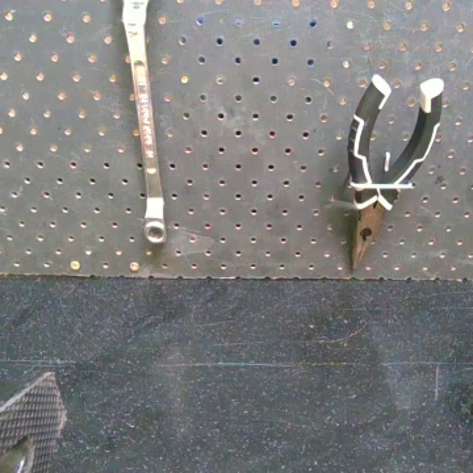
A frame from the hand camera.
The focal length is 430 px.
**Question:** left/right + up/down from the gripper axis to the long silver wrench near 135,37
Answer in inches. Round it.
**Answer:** 4 left, 3 up

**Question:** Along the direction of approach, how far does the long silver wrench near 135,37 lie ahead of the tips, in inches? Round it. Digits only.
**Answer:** 9

